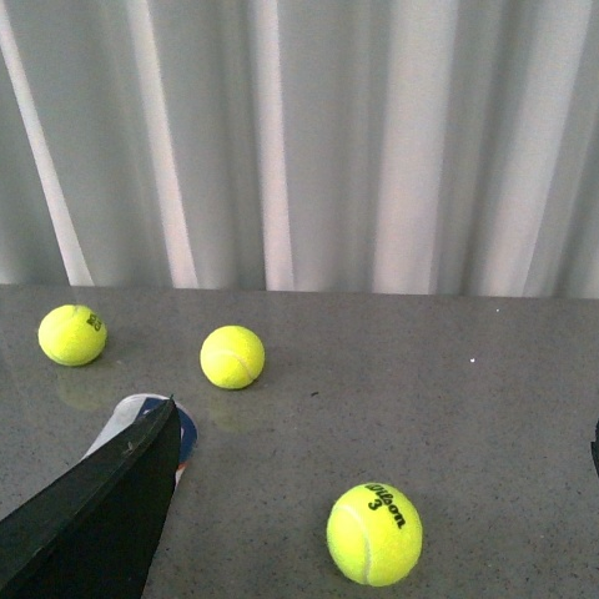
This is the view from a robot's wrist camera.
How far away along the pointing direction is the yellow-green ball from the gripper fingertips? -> Roughly 0.132 m ahead of the tips.
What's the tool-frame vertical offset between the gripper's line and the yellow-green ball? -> Move 0.224 m down.
